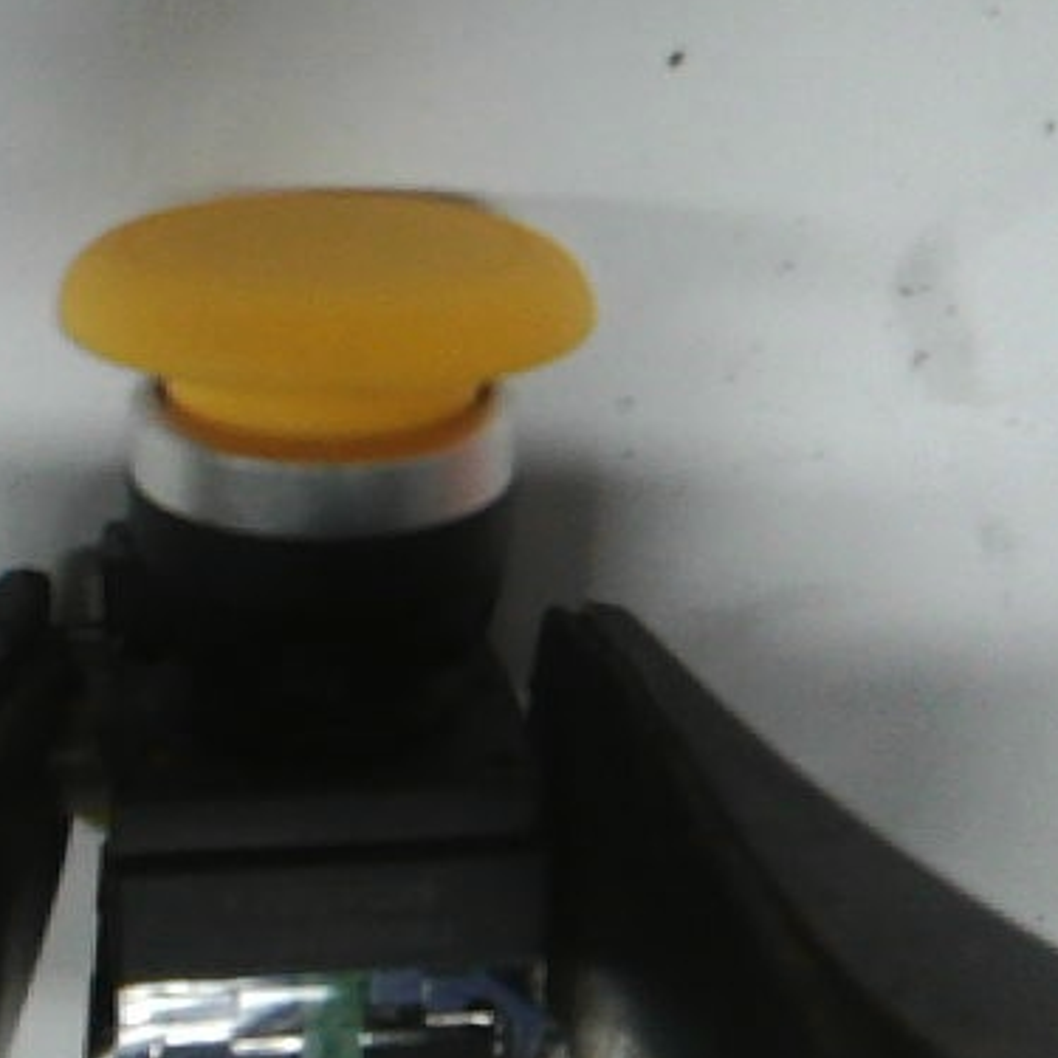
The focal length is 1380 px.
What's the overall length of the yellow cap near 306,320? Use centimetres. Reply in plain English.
Roughly 4.2 centimeters.
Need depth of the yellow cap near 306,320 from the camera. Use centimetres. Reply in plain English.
I'd say 10.0 centimeters.
